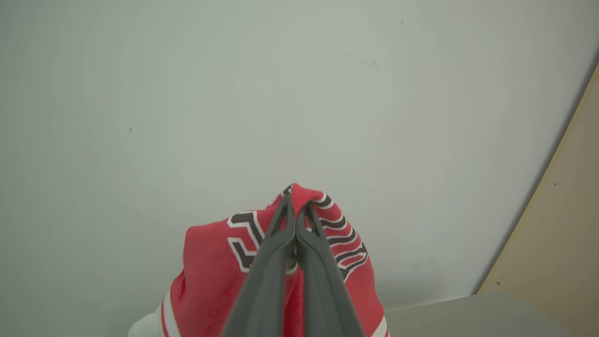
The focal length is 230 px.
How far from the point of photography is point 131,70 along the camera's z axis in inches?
13.43

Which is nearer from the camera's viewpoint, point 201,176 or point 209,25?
point 209,25

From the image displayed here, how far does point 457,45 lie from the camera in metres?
0.466

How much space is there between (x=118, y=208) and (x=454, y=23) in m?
0.752

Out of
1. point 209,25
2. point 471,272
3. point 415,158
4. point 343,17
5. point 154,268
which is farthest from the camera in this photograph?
point 471,272

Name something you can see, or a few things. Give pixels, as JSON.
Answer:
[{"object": "jersey", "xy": [210, 271]}]

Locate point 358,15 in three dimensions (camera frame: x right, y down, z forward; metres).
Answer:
(0.107, -0.308, 0.397)

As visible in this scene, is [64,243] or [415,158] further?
[415,158]

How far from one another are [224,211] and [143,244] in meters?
0.169

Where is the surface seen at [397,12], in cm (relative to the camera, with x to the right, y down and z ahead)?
(18.4, -32.7, 41.1)

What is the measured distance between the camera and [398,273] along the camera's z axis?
0.718 meters

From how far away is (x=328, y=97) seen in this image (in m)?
0.442

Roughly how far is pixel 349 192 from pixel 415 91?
263 mm

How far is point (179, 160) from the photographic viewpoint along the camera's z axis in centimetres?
41.0

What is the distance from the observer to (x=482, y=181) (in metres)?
0.661

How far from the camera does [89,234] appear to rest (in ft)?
1.332

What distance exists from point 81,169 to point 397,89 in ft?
1.996

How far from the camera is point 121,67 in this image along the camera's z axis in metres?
0.336
